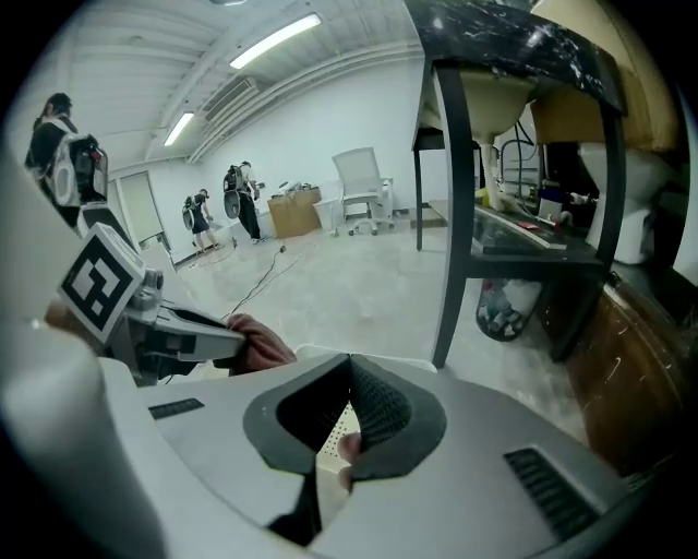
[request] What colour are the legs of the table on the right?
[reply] Black
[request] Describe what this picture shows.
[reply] A fisheye view over a grey gripper shows a white-walled room with several people wearing backpacks, an office chair, a cardboard-coloured box, and a dark-framed stand with a sink on the right.
[request] How much distance separates the camera from the point at (245, 179)? Give it in m.
[reply] 2.30 metres
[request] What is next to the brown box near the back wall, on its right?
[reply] A pale office chair on wheels is to the right of the brown box.
